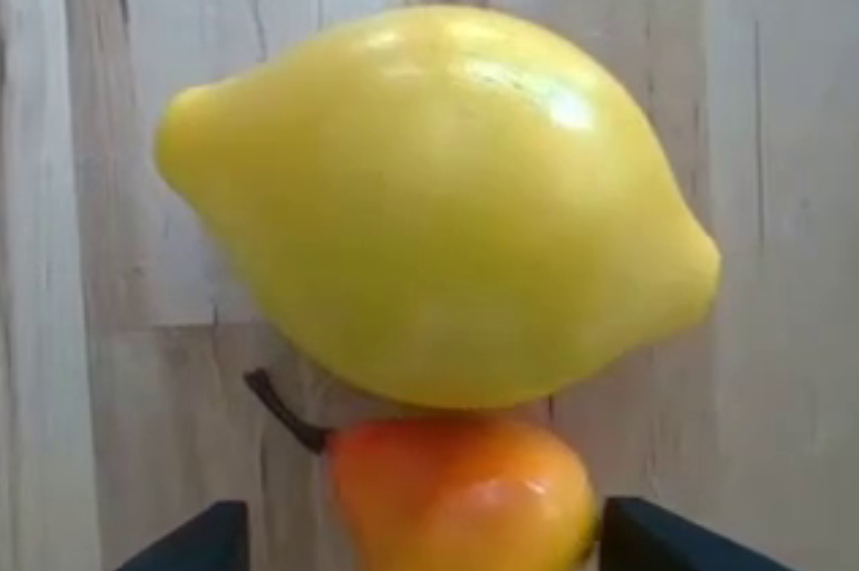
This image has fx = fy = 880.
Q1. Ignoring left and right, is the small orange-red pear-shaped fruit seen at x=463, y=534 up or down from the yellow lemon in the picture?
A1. down

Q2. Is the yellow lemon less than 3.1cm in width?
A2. no

